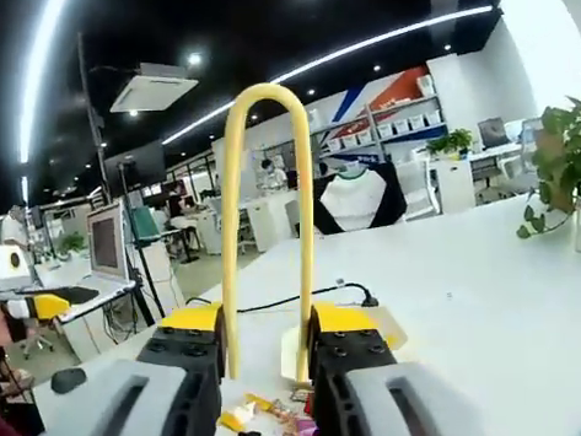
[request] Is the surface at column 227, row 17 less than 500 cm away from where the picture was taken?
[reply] Yes
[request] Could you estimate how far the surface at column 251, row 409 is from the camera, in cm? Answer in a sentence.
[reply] The camera sees the surface at column 251, row 409 at a depth of 28.6 cm.
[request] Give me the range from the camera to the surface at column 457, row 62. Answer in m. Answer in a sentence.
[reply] Measured from the camera, the surface at column 457, row 62 is 3.335 m away.
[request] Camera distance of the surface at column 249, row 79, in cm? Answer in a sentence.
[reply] Measured from the camera, the surface at column 249, row 79 is 365.4 cm away.
